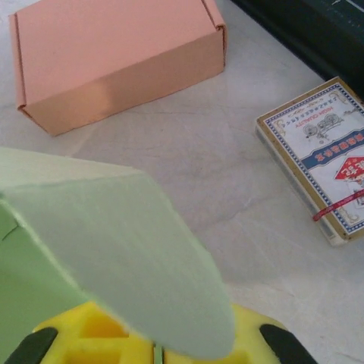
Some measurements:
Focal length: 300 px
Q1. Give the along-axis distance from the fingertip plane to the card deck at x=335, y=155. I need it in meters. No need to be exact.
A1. 0.09 m ahead.

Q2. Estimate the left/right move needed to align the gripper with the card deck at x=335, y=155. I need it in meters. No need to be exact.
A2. 0.10 m right, approximately.

